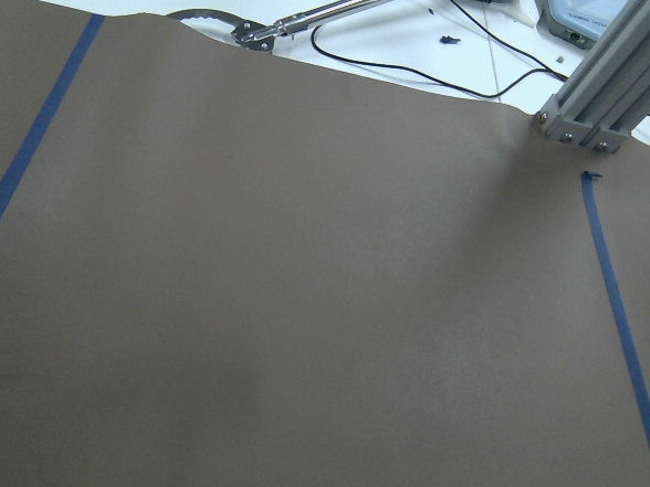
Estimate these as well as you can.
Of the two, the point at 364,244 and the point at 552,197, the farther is the point at 552,197.
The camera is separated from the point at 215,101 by 0.34 metres.
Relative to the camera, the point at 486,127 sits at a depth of 0.39 metres.
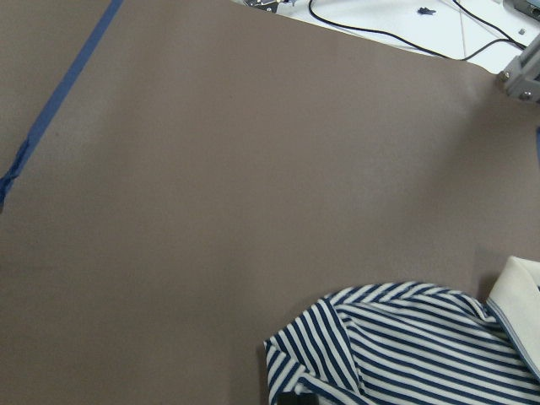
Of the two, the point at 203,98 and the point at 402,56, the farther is the point at 402,56.
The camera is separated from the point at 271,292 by 0.24 metres.
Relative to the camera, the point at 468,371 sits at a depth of 0.23 metres.
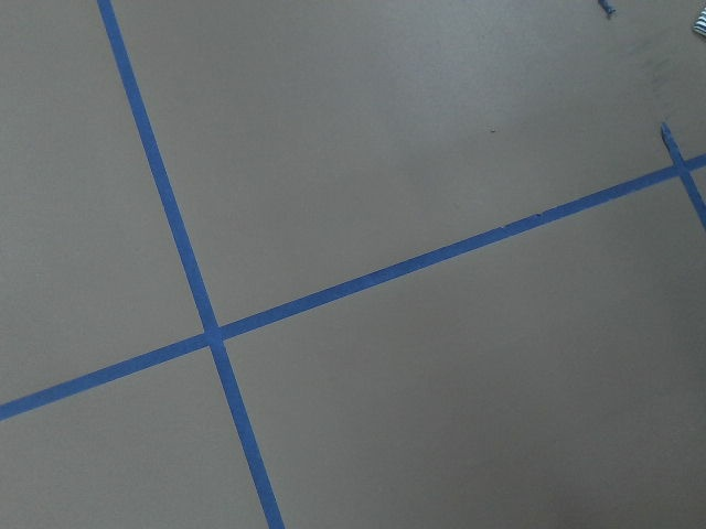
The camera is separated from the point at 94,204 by 0.38 metres.
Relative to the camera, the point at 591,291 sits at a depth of 0.40 metres.
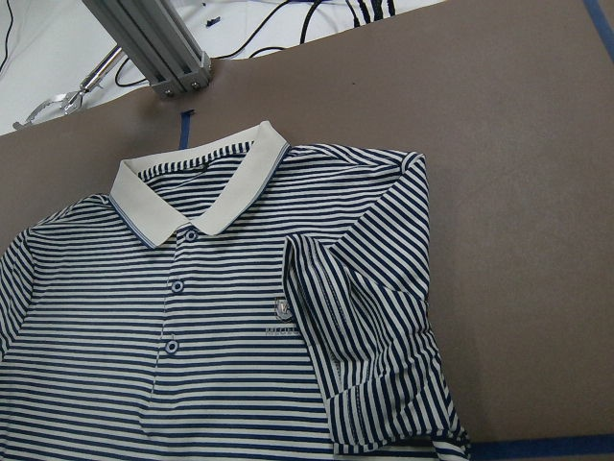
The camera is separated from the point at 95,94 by 0.74 metres.
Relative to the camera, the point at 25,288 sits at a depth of 0.44 metres.
